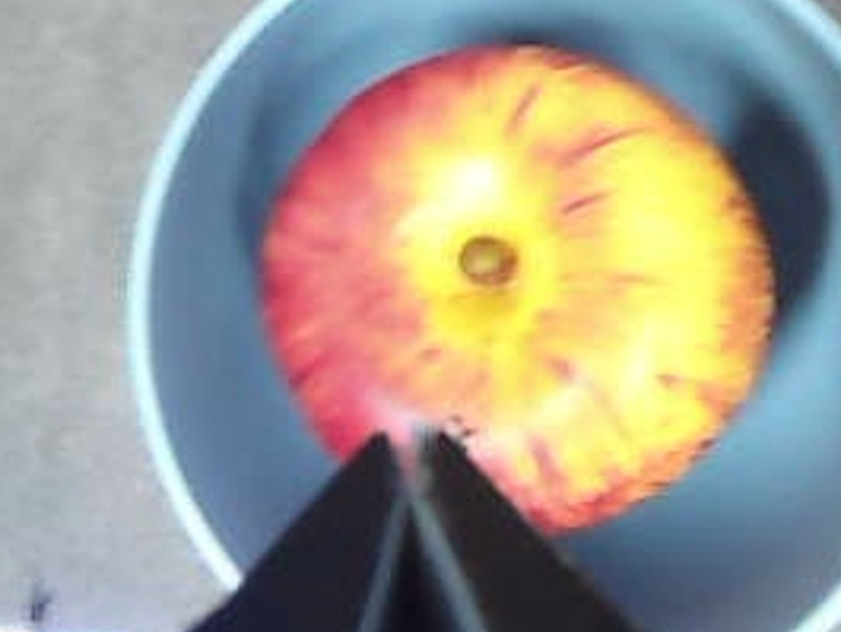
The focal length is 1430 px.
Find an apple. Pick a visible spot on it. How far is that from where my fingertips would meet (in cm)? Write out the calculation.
Where the fingertips would meet: pixel (414, 468), depth ≈ 13.4 cm
Apple: pixel (522, 262), depth ≈ 19.9 cm
Forward = object depth − fingertip depth = 19.9 − 13.4 = 6.5 cm
Right of the fingertips ≈ 1.5 cm
Down from the fingertips ≈ -1.6 cm
Distance = √(forward² + right² + down²) = √(6.5² + 1.5² + (-1.6)²) = 6.9 cm
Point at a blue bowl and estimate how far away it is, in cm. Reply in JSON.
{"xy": [753, 554], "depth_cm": 21.3}
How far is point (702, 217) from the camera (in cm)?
19.6
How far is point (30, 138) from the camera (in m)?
0.293
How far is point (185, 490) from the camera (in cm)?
21.6
